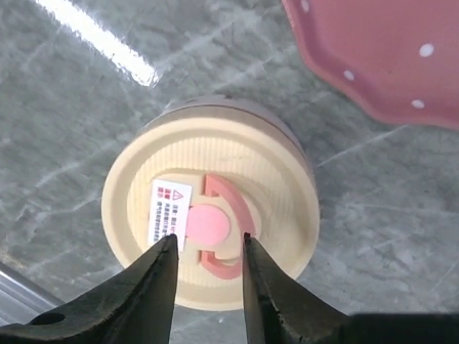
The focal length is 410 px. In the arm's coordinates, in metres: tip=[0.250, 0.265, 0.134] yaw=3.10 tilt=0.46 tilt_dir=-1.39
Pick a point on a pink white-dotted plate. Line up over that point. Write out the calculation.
Pink white-dotted plate: at (427, 37)
Spot straight below the gripper: (225, 184)
Error right in the image ≈ 0.103 m
Error up in the image ≈ 0.066 m
Image right, in the arm's axes = (cos(yaw), sin(yaw)) = (cos(3.10), sin(3.10)) = (-0.999, 0.042)
Image up, in the arm's axes = (-sin(yaw), cos(yaw)) = (-0.042, -0.999)
Move = error right · image right + error up · image up = 0.103 · (-0.999, 0.042) + 0.066 · (-0.042, -0.999) = (-0.106, -0.062) m
Goal = tip + move = (0.250, 0.265) + (-0.106, -0.062) = (0.144, 0.203) m
Length of the move = √((-0.106)² + (-0.062)²) = 0.123 m
Lined up before moving (within 0.02 m)? 0.123 ≥ 0.02, so no
